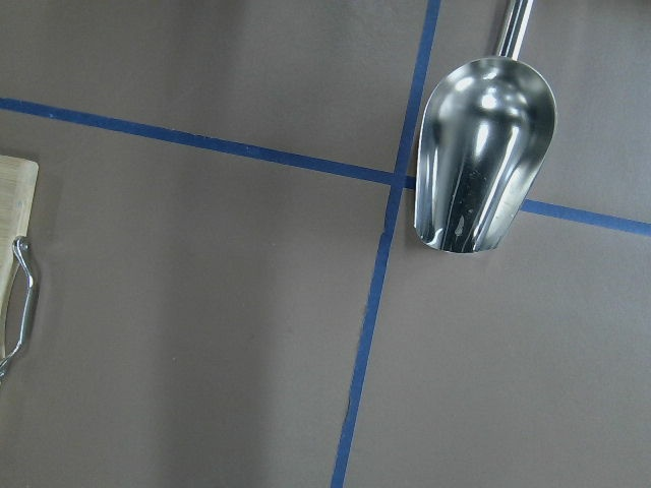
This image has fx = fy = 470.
* **estimated depth of the surface at 30,449:** 385 millimetres.
* **the surface at 572,162 depth from viewpoint:** 385 millimetres.
* **the surface at 78,52 / the surface at 391,438 distance:** 406 millimetres.
* **camera range to the surface at 391,438:** 390 millimetres.
* **Distance (the surface at 572,162, the surface at 30,449):** 506 millimetres.
